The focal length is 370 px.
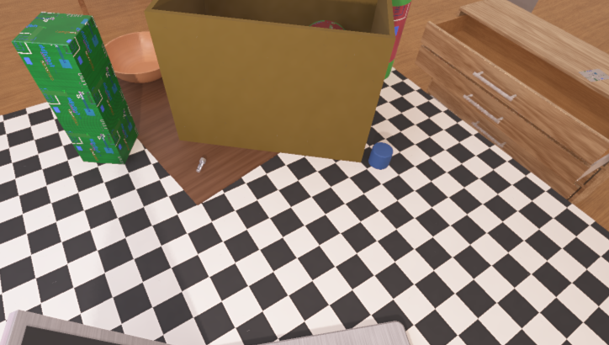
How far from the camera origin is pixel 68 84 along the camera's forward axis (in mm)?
442

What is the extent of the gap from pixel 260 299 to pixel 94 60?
1.196ft

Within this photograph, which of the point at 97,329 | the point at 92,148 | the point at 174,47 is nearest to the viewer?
the point at 97,329

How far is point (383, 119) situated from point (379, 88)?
7.56 inches

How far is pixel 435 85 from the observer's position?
1708 millimetres

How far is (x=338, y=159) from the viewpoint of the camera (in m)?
0.594

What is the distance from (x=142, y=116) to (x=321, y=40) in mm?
364

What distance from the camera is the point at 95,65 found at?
45.7 cm

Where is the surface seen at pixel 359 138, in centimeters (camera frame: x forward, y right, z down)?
(55.3, 8.3, -5.2)

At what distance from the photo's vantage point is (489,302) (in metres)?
0.463

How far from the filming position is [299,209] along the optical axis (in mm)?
532

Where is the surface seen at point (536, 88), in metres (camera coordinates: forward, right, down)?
(1.310, 0.818, -0.296)

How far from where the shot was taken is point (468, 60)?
1.304m

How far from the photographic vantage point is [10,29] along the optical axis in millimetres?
2075

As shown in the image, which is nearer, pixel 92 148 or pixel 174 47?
pixel 174 47

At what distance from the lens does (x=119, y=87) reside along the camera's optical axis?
1.714 ft

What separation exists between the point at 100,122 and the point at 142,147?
0.101 metres

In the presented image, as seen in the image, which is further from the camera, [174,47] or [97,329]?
[174,47]

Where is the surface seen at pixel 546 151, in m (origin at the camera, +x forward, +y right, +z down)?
(1.195, 0.777, -0.070)

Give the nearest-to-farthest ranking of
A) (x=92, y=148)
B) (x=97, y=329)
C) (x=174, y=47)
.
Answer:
1. (x=97, y=329)
2. (x=174, y=47)
3. (x=92, y=148)

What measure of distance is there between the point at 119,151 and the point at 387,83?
0.506 metres

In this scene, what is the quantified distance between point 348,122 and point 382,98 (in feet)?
0.676
